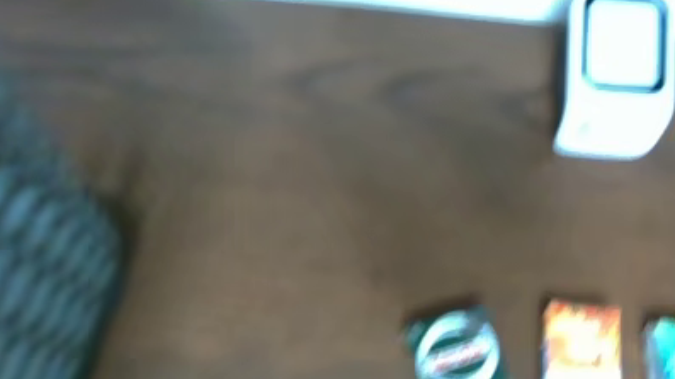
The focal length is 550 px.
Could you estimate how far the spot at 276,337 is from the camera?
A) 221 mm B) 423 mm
B)
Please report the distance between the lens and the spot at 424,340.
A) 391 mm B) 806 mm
A)
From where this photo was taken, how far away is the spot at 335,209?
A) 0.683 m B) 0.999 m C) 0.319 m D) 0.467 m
D)
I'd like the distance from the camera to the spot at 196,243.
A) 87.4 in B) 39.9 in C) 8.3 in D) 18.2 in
D)
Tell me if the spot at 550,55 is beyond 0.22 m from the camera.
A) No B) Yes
B)
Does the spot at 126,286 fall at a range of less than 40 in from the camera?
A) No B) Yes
B)
